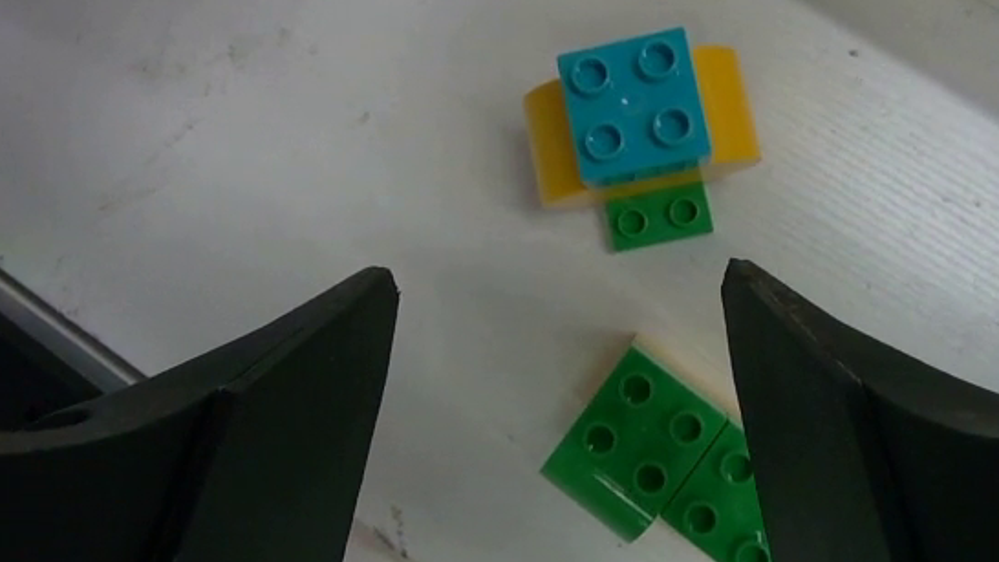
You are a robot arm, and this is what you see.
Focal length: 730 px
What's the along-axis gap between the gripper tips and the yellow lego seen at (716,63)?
6.7 centimeters

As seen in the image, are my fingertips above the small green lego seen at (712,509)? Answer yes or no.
yes

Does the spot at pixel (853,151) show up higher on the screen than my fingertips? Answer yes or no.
yes

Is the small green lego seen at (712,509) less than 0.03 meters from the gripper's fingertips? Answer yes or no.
no

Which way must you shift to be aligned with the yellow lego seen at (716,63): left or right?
right

